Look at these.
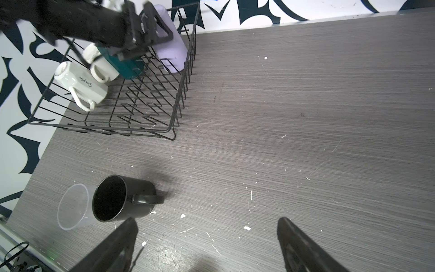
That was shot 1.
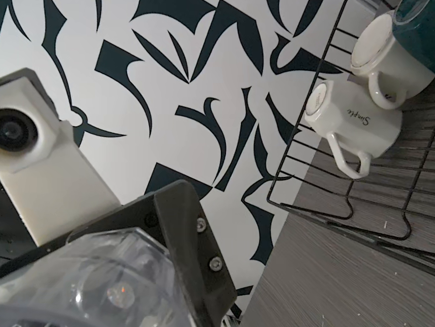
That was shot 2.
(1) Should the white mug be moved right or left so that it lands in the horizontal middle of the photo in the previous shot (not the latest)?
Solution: Right
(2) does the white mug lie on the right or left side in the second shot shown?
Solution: Right
